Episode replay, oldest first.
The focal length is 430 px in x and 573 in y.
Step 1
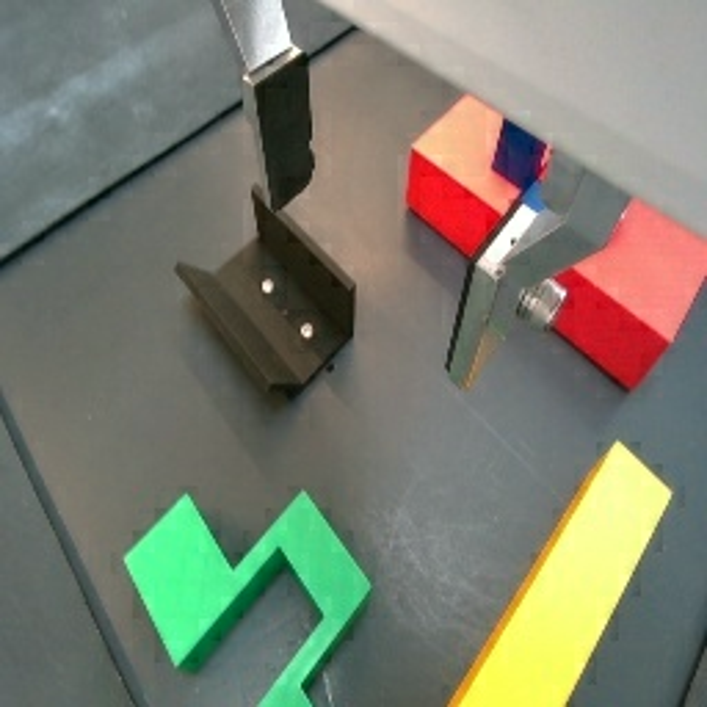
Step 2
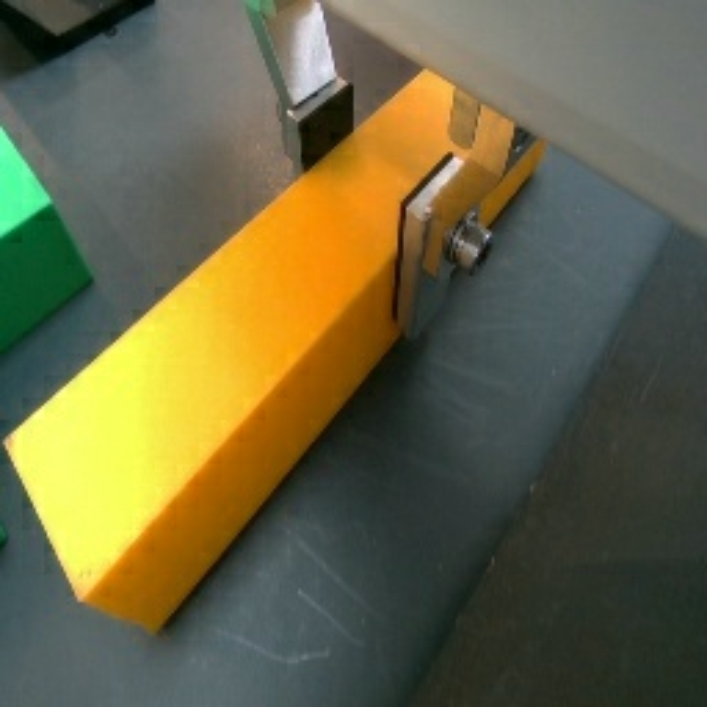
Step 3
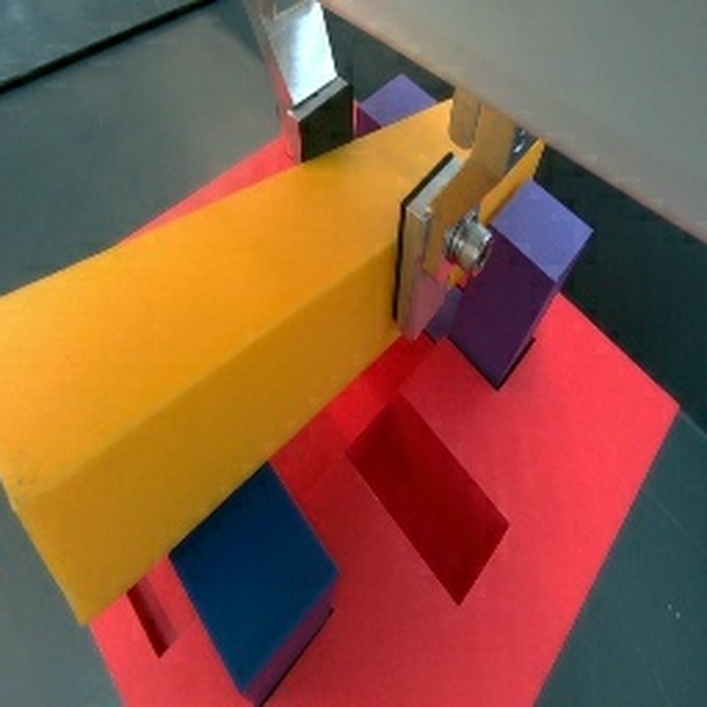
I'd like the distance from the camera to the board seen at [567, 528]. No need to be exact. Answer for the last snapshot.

0.17 meters.

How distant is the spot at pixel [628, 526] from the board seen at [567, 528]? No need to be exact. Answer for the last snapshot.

0.09 meters.

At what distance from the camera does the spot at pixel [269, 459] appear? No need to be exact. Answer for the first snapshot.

0.31 meters.

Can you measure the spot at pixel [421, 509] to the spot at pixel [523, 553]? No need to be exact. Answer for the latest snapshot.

0.06 meters.

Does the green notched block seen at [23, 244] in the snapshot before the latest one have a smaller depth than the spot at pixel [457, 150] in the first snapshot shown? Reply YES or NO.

YES.

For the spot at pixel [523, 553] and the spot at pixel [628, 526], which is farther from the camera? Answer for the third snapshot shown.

The spot at pixel [628, 526].

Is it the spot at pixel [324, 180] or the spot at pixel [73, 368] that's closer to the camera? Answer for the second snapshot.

The spot at pixel [324, 180].

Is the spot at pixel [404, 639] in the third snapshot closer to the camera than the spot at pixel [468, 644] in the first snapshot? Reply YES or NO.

YES.

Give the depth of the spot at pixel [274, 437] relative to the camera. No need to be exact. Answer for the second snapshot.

0.11 meters.

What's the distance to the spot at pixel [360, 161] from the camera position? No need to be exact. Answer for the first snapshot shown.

0.46 meters.

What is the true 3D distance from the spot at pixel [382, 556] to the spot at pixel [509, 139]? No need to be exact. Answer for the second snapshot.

0.09 meters.

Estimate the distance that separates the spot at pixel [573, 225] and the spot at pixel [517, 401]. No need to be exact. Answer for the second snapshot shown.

0.07 meters.

